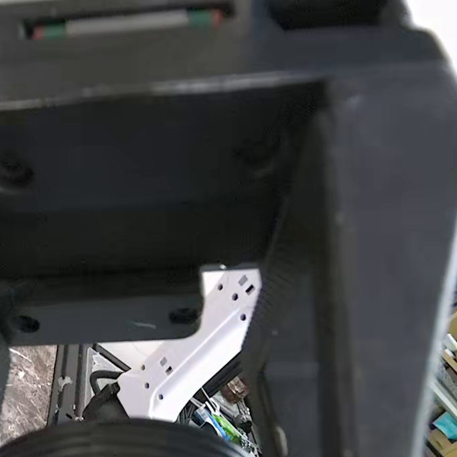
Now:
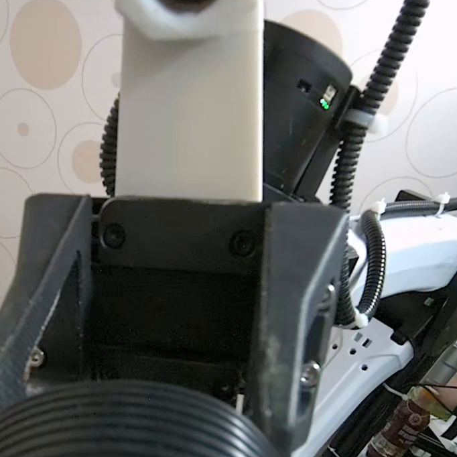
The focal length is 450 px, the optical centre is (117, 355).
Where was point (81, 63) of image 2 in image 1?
out of view
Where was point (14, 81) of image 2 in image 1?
out of view
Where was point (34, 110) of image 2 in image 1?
out of view
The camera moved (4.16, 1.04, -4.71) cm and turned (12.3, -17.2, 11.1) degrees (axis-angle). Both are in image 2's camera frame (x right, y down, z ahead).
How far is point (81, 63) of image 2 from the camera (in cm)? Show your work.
Same point in image 1: out of view, so can't triangulate
Depth by eye ≈ 65.0 cm
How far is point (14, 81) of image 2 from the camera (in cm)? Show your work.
Same point in image 1: out of view, so can't triangulate
Depth by eye ≈ 67.2 cm
